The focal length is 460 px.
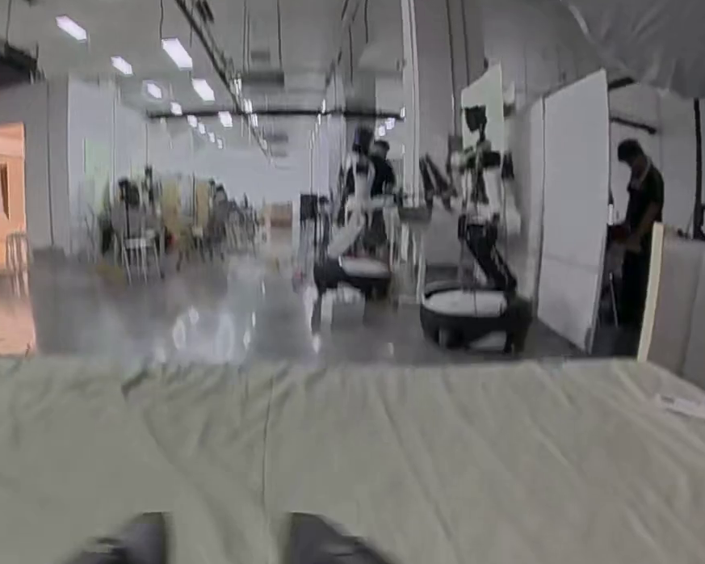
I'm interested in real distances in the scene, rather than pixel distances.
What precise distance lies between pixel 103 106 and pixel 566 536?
8196 mm

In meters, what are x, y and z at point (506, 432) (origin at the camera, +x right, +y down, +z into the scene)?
(0.284, 0.255, 0.774)

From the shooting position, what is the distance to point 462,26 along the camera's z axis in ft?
19.187

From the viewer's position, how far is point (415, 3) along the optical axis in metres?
5.711

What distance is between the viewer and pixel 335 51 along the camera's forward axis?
7687 mm

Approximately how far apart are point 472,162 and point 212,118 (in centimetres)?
551.7

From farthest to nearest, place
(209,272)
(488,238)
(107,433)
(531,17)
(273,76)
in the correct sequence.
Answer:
(273,76) → (531,17) → (209,272) → (488,238) → (107,433)

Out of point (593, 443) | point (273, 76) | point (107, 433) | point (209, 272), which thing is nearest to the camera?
point (107, 433)

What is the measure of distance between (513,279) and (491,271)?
0.162 m

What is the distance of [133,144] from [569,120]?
6.547 meters

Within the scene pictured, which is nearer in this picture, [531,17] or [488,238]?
[488,238]

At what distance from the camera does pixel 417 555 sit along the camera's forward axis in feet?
1.493

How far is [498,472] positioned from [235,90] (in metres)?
7.740

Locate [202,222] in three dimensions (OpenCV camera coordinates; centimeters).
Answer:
(-219.8, -91.1, 655.5)

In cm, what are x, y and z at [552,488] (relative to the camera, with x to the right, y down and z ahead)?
(30.8, 28.5, 60.1)

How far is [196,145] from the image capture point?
23.516 ft

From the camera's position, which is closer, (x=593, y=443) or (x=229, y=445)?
(x=229, y=445)

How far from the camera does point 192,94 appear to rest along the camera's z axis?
23.508 ft

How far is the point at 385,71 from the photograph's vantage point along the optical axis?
23.405 ft

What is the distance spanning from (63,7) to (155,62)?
6.174 ft

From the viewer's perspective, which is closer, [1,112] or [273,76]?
[1,112]

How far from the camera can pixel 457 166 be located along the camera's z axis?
2.874 m

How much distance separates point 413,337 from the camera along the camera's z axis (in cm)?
313.9
